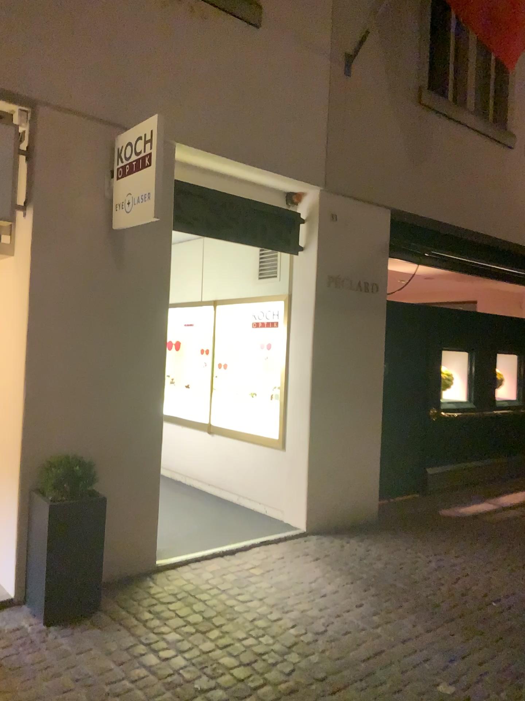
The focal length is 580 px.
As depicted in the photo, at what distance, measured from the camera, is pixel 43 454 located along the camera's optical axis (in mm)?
3697

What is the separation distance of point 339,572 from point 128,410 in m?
1.95

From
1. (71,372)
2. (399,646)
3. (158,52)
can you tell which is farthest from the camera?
(158,52)

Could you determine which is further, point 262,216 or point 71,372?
point 262,216

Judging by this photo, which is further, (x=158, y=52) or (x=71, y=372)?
(x=158, y=52)

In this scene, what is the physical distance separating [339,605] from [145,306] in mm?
2392

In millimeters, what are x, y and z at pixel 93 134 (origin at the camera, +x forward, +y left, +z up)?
(3855, 1112, 1375)

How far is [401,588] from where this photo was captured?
13.4ft

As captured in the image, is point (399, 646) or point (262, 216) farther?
point (262, 216)

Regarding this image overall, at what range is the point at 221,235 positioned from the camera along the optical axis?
4.80 m

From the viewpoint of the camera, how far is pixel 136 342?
4.11m

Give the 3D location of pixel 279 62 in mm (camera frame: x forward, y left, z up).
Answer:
(4938, -148, 2362)

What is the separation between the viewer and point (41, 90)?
3.59 m

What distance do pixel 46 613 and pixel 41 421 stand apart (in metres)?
1.12

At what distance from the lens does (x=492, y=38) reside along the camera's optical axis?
4.30 meters

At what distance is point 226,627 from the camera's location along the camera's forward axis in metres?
3.44

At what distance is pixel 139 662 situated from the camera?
3020 mm

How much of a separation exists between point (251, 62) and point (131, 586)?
4.03 metres

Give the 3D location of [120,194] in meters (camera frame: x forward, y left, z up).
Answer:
(3.60, 0.87, 0.91)

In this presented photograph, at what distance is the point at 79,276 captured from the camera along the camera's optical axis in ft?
12.6

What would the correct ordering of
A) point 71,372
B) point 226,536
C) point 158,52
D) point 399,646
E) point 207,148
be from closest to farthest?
point 399,646
point 71,372
point 158,52
point 207,148
point 226,536

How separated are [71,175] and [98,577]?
2.54 meters

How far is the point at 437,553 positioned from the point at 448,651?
1519 millimetres
